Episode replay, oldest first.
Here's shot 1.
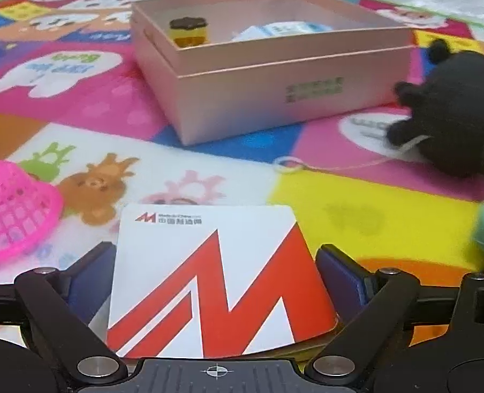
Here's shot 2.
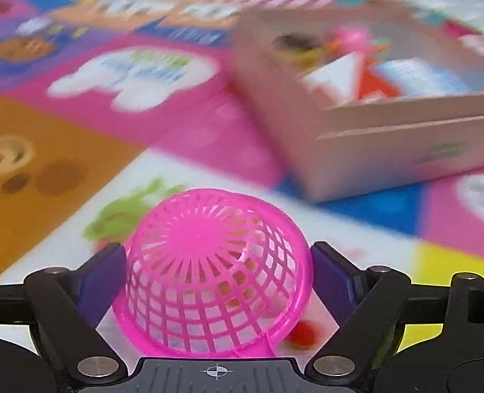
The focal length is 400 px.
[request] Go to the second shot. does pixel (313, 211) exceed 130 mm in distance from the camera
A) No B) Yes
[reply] B
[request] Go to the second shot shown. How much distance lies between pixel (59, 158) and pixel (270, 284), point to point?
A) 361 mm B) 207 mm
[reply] B
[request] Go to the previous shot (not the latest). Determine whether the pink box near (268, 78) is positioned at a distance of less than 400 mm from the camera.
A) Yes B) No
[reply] A
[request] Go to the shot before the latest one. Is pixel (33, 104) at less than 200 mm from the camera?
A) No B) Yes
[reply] A
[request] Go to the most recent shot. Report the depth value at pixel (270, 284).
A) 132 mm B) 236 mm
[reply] A
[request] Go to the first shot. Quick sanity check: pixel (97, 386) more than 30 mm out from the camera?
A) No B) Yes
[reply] B
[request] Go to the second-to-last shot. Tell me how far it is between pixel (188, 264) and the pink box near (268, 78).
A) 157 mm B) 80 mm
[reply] A
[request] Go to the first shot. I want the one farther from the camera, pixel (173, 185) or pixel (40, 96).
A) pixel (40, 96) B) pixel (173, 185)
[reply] A
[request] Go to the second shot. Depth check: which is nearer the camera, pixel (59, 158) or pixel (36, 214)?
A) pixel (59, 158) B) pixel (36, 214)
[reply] B
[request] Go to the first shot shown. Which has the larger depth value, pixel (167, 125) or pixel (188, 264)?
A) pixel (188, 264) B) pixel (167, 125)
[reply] B
